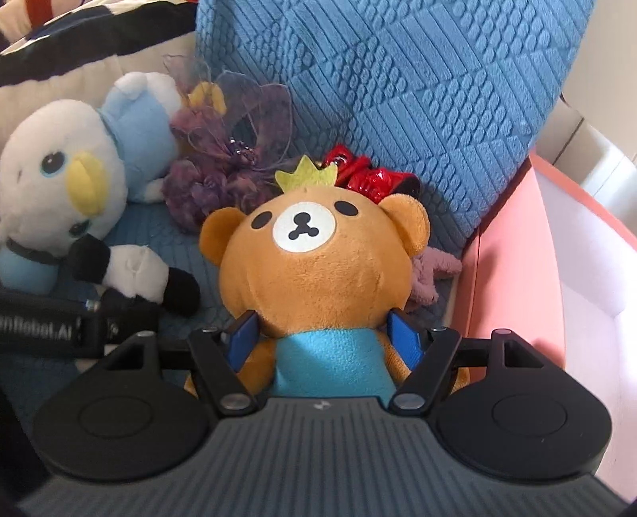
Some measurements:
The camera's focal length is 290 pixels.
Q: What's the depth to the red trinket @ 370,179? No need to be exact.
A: 9 in
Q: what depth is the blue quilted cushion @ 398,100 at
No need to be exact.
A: 8 in
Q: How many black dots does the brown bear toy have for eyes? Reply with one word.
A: Two
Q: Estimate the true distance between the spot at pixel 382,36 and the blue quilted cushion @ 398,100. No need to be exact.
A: 2 in
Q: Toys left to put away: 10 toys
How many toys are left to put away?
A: There are 10 toys left to put away.
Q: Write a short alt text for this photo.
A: A brown toy bear in a blue top sits in front of a black gripper, with other soft toys and a blue quilted fabric behind it.
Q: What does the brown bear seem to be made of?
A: It seems to be made of soft plush fabric.
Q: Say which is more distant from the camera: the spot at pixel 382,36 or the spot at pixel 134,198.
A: The spot at pixel 134,198
